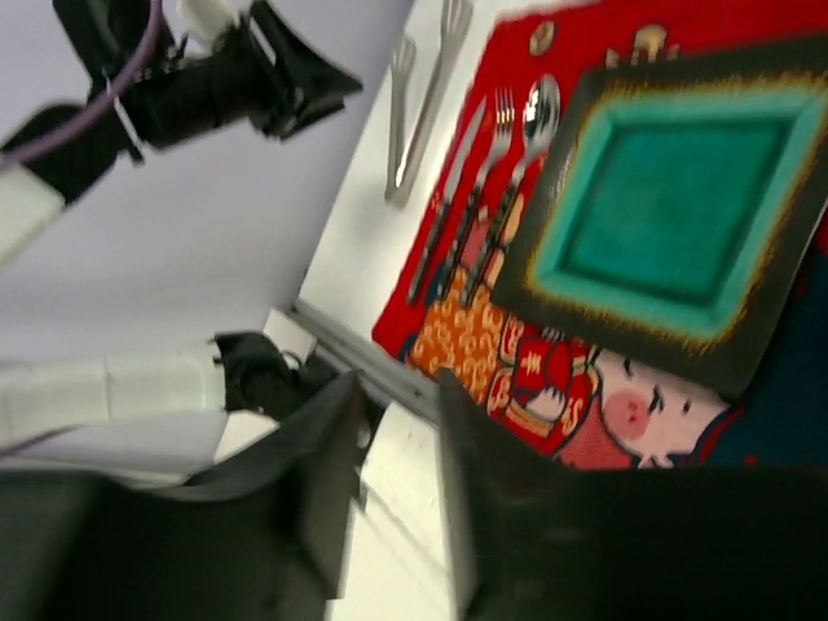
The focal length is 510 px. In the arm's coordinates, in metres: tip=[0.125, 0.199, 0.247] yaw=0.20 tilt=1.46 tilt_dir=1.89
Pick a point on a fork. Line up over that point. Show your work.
Fork: at (505, 102)
Spot straight below the gripper: (715, 480)
Error right in the image: about -0.079 m
Error up in the image: about 0.368 m
Image right, in the arm's axes = (cos(yaw), sin(yaw)) = (cos(0.20), sin(0.20)) = (0.980, 0.199)
Image up, in the arm's axes = (-sin(yaw), cos(yaw)) = (-0.199, 0.980)
Move = error right * image right + error up * image up = -0.079 * (0.980, 0.199) + 0.368 * (-0.199, 0.980) = (-0.151, 0.345) m
Target = tip + move = (0.125, 0.199) + (-0.151, 0.345) = (-0.026, 0.544) m
Length of the move = sqrt((-0.151)^2 + 0.345^2) = 0.377 m
Lined up before the move (within 0.02 m)? 0.377 >= 0.02, so no
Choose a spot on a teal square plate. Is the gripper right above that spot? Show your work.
Teal square plate: at (674, 212)
Spot straight below the gripper: (715, 480)
Error right in the image: about 0.027 m (measured parallel to the ground, though from here the point appears left of the landing spot)
Error up in the image: about 0.163 m
Image right, in the arm's axes = (cos(yaw), sin(yaw)) = (cos(0.20), sin(0.20)) = (0.980, 0.199)
Image up, in the arm's axes = (-sin(yaw), cos(yaw)) = (-0.199, 0.980)
Move = error right * image right + error up * image up = 0.027 * (0.980, 0.199) + 0.163 * (-0.199, 0.980) = (-0.006, 0.165) m
Target = tip + move = (0.125, 0.199) + (-0.006, 0.165) = (0.119, 0.364) m
Length of the move = sqrt((-0.006)^2 + 0.165^2) = 0.165 m
Lined up (within 0.02 m)? 0.165 >= 0.02, so no
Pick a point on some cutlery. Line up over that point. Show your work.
Cutlery: at (541, 113)
Spot straight below the gripper: (715, 480)
Error right in the image: about -0.043 m
Error up in the image: about 0.315 m
Image right, in the arm's axes = (cos(yaw), sin(yaw)) = (cos(0.20), sin(0.20)) = (0.980, 0.199)
Image up, in the arm's axes = (-sin(yaw), cos(yaw)) = (-0.199, 0.980)
Move = error right * image right + error up * image up = -0.043 * (0.980, 0.199) + 0.315 * (-0.199, 0.980) = (-0.105, 0.300) m
Target = tip + move = (0.125, 0.199) + (-0.105, 0.300) = (0.020, 0.499) m
Length of the move = sqrt((-0.105)^2 + 0.300^2) = 0.318 m
Lined up before the move (within 0.02 m)? 0.318 >= 0.02, so no
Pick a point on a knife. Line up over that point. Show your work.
Knife: at (456, 174)
Spot straight below the gripper: (715, 480)
Error right in the image: about -0.156 m
Error up in the image: about 0.336 m
Image right, in the arm's axes = (cos(yaw), sin(yaw)) = (cos(0.20), sin(0.20)) = (0.980, 0.199)
Image up, in the arm's axes = (-sin(yaw), cos(yaw)) = (-0.199, 0.980)
Move = error right * image right + error up * image up = -0.156 * (0.980, 0.199) + 0.336 * (-0.199, 0.980) = (-0.220, 0.298) m
Target = tip + move = (0.125, 0.199) + (-0.220, 0.298) = (-0.095, 0.497) m
Length of the move = sqrt((-0.220)^2 + 0.298^2) = 0.370 m
Lined up before the move (within 0.02 m)? 0.370 >= 0.02, so no
